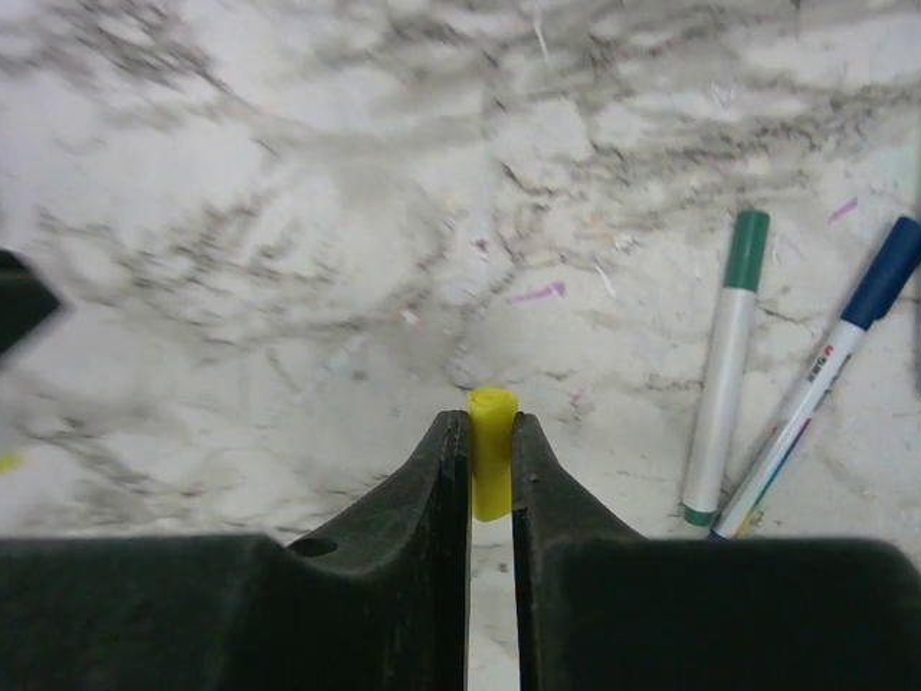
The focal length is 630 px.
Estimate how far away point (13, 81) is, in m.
0.355
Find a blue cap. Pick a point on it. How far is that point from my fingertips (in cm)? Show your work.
Where the fingertips would meet: at (493, 429), depth: about 14.9 cm
Blue cap: at (904, 248), depth: about 21.9 cm
Ahead = object depth - fingertip depth = 21.9 - 14.9 = 7.0 cm
Right of the fingertips: about 14.2 cm
Down from the fingertips: about -5.5 cm
Distance = sqrt(ahead^2 + right^2 + down^2) = sqrt(7.0^2 + 14.2^2 + (-5.5)^2) = 16.8 cm
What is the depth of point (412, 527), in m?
0.081
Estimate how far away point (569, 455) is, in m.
0.265
